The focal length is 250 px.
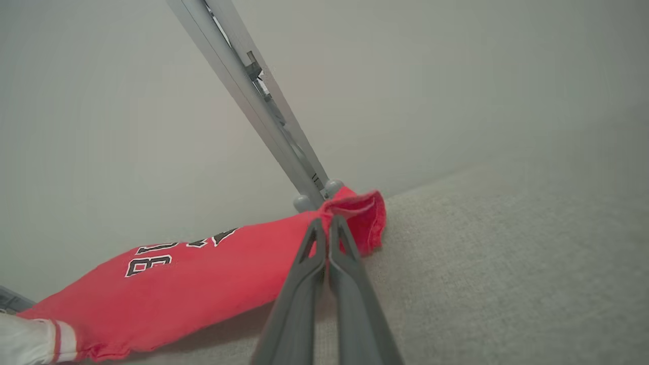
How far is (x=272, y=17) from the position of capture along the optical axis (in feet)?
1.12

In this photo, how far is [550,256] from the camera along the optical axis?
0.404 ft

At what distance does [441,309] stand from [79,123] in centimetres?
61.0

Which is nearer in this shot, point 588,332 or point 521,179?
point 588,332

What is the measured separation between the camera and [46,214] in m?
0.55

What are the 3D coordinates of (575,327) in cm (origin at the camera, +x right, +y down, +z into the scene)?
(10.2, 5.2, 9.7)

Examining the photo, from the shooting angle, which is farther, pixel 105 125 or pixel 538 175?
pixel 105 125

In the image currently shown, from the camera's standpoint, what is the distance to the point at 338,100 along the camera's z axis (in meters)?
0.40

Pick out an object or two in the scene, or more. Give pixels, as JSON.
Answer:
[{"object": "garment", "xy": [202, 278]}]

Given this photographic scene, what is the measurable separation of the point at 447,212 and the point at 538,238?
0.06m

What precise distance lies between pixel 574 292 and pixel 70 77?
0.64 m

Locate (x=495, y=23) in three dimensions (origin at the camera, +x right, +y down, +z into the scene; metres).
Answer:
(0.226, -0.236, 0.324)

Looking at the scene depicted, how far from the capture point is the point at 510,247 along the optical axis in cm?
13.8

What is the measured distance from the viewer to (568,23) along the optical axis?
31.4cm

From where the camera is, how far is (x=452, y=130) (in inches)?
16.41

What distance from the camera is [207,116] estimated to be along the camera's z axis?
419 mm

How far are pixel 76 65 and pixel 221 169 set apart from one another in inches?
10.45

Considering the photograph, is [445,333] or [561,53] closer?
[445,333]
